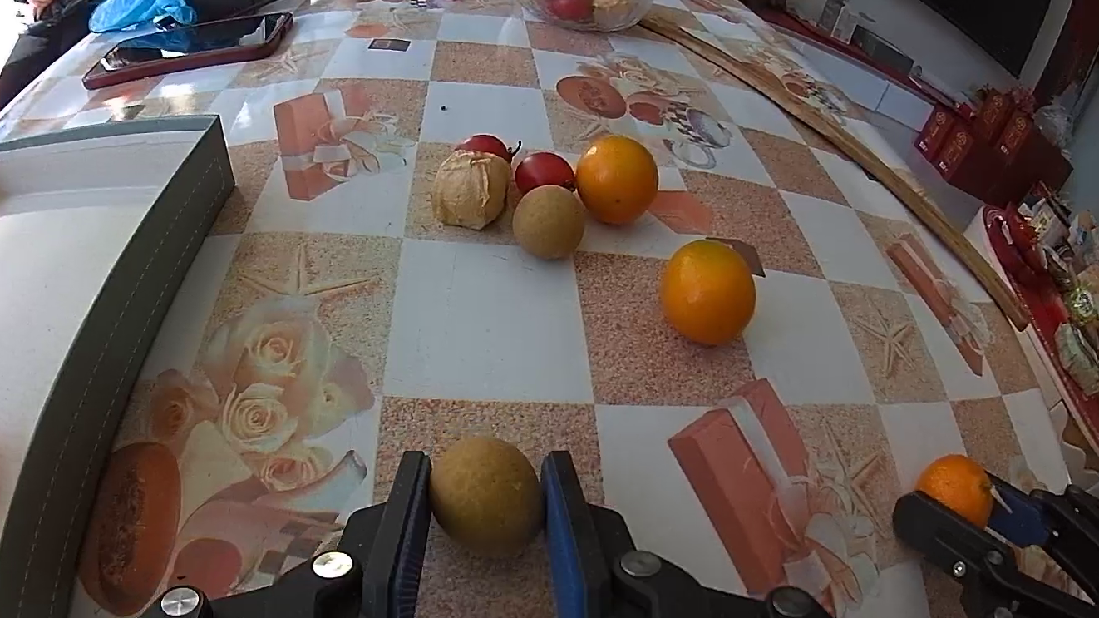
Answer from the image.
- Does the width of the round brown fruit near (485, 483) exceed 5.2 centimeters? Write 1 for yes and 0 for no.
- 0
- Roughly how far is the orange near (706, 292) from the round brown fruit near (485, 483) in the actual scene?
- 9.5 centimeters.
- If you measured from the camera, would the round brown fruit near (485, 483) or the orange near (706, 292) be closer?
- The round brown fruit.
